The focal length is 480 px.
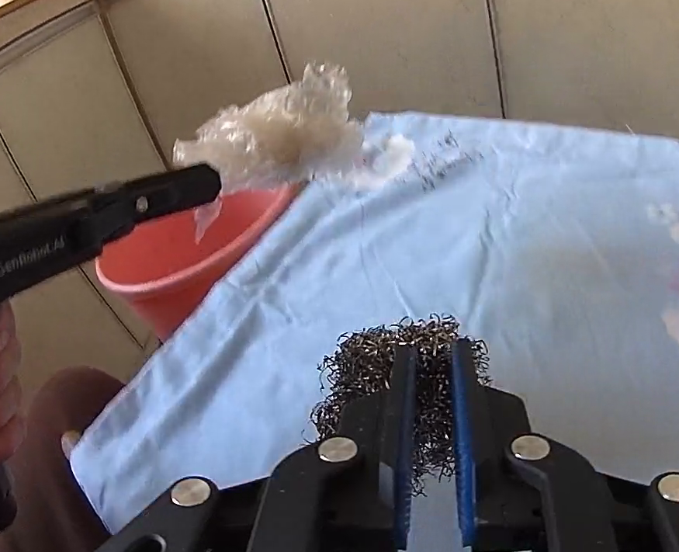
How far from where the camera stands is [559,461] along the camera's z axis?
2.88 inches

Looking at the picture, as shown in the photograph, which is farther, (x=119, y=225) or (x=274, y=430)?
(x=274, y=430)

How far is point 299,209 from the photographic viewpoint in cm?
39.9

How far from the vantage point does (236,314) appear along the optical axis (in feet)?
1.087

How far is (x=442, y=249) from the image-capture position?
0.325m

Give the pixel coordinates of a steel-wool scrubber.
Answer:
[366, 359]

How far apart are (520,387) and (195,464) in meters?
0.186

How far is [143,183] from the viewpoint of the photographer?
0.181 meters

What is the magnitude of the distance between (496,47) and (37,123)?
84.4cm

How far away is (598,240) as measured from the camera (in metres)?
0.283

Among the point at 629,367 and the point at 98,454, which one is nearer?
the point at 629,367

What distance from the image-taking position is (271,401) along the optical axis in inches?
10.78

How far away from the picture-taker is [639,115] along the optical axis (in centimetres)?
74.0

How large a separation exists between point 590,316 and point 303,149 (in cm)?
18.3

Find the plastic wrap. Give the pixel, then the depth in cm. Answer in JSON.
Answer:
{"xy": [282, 137], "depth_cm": 21.4}

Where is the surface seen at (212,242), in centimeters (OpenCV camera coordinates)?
(-15.8, -3.9, 57.6)

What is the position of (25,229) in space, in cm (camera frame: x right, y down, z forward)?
(-9.7, -1.1, 12.3)

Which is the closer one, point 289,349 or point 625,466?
point 625,466

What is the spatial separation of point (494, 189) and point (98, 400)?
1.206 feet

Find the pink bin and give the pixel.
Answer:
(181, 258)
